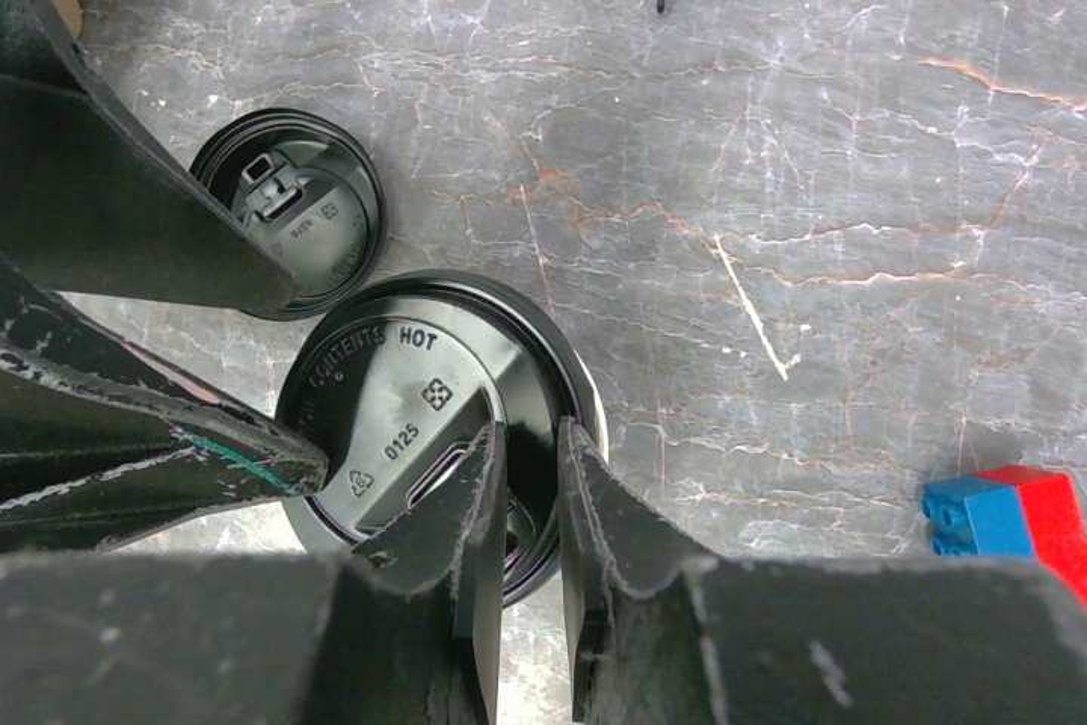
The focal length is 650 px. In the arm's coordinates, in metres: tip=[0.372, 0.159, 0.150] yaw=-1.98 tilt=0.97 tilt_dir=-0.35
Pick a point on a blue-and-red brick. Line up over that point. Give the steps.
Blue-and-red brick: at (1003, 512)
Where the gripper would land: (534, 437)
Error right in the image ≈ 0.164 m
Error up in the image ≈ -0.031 m
Image right, in the arm's axes = (cos(yaw), sin(yaw)) = (cos(-1.98), sin(-1.98)) = (-0.398, -0.917)
Image up, in the arm's axes = (-sin(yaw), cos(yaw)) = (0.917, -0.398)
Move = error right × image right + error up × image up = 0.164 × (-0.398, -0.917) + (-0.031) × (0.917, -0.398) = (-0.094, -0.138) m
Target = tip + move = (0.372, 0.159) + (-0.094, -0.138) = (0.278, 0.021) m
Distance to move = √((-0.094)² + (-0.138)²) = 0.167 m
Lined up already (within 0.02 m)? 0.167 ≥ 0.02, so no
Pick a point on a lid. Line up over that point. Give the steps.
Lid: at (283, 165)
Where the gripper would land: (534, 437)
Error right in the image ≈ -0.129 m
Error up in the image ≈ 0.121 m
Image right, in the arm's axes = (cos(yaw), sin(yaw)) = (cos(-1.98), sin(-1.98)) = (-0.398, -0.917)
Image up, in the arm's axes = (-sin(yaw), cos(yaw)) = (0.917, -0.398)
Move = error right × image right + error up × image up = -0.129 × (-0.398, -0.917) + 0.121 × (0.917, -0.398) = (0.162, 0.070) m
Target = tip + move = (0.372, 0.159) + (0.162, 0.070) = (0.534, 0.229) m
Distance to move = √(0.162² + 0.070²) = 0.176 m
Lined up already (within 0.02 m)? 0.176 ≥ 0.02, so no
